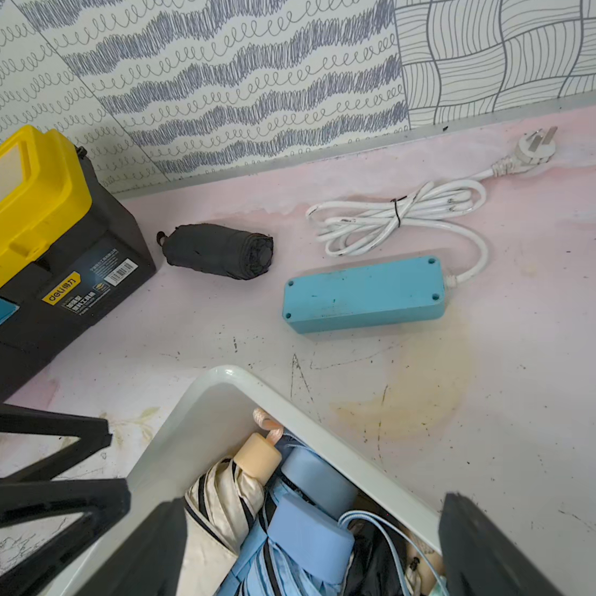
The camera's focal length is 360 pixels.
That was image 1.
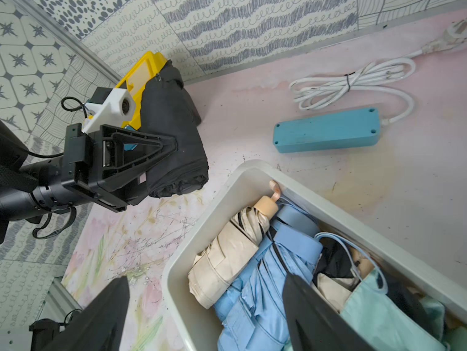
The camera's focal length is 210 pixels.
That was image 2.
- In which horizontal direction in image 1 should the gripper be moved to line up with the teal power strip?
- Right.
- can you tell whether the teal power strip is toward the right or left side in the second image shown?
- Right.
